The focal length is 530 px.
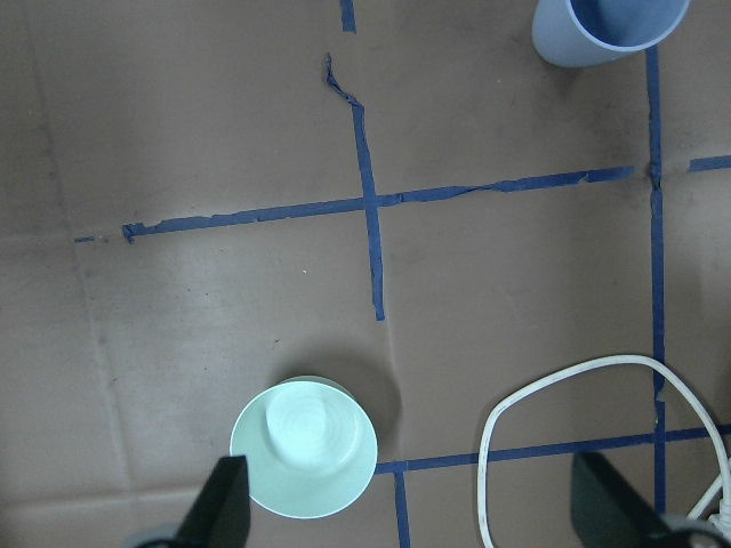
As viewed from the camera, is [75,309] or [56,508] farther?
[56,508]

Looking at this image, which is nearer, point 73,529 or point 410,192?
point 410,192

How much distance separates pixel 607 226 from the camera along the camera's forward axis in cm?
44.4

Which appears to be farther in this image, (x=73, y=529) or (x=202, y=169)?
(x=73, y=529)

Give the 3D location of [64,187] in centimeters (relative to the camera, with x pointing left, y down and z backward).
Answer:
(25.4, -6.8, -43.4)

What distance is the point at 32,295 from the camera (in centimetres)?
44.9

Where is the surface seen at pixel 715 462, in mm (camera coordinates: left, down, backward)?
(-314, 177, -480)

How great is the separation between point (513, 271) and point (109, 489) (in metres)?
0.414

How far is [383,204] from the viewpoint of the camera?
43.9cm

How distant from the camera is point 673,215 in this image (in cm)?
44.2

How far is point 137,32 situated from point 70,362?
283mm

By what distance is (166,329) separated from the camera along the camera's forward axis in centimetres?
45.6

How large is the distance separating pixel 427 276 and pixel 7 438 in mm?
404

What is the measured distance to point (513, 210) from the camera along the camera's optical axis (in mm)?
441

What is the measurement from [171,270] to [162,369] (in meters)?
0.089

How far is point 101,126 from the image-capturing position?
1.397ft

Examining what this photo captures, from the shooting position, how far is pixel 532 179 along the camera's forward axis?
0.437m

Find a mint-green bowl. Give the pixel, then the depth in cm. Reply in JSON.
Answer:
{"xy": [303, 448], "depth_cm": 47.0}
